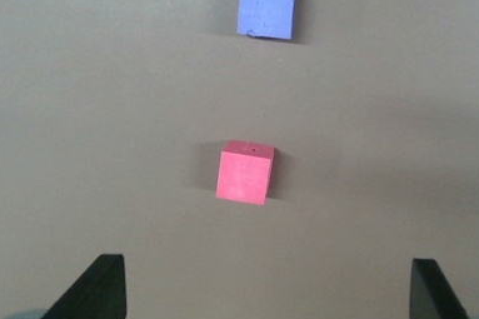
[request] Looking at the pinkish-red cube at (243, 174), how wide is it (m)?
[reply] roughly 0.063 meters
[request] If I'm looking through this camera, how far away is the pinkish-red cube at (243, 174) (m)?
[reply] roughly 0.580 meters
